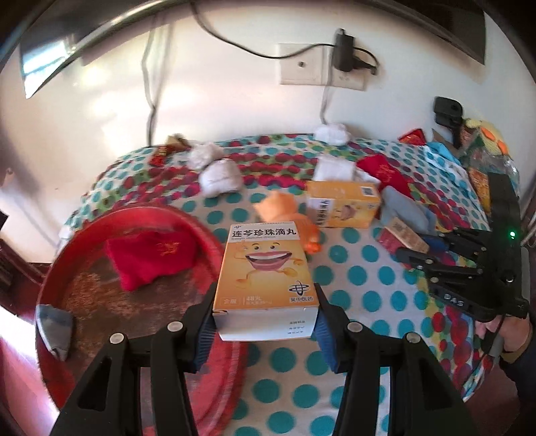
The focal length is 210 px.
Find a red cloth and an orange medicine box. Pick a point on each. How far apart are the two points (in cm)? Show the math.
Red cloth: at (144, 256), depth ≈ 18.9 cm
Orange medicine box: at (265, 298), depth ≈ 9.4 cm
Gap in the image plane ≈ 12.7 cm
Depth gap = 18.9 − 9.4 = 9.5 cm
Distance = √(gap in the image plane² + depth gap²) = √(12.7² + 9.5²) = 15.9 cm
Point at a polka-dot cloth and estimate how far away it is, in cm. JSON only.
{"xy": [291, 392], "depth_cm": 14.2}
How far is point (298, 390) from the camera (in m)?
0.143
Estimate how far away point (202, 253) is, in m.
0.228
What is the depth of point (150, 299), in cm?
20.2
